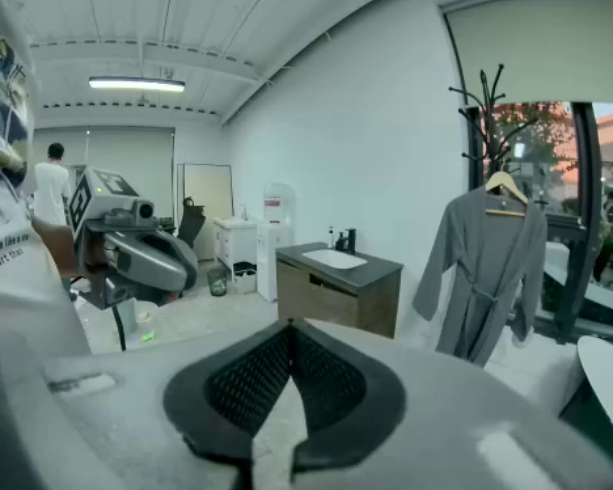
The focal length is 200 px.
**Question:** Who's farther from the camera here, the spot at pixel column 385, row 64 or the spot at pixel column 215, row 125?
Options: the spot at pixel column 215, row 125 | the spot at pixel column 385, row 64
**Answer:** the spot at pixel column 215, row 125

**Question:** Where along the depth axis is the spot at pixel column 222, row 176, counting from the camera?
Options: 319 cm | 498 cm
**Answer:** 319 cm

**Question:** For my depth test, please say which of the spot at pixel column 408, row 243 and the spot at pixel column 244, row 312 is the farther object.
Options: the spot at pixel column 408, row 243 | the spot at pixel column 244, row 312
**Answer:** the spot at pixel column 244, row 312

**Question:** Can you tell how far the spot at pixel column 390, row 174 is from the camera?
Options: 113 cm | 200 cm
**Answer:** 113 cm

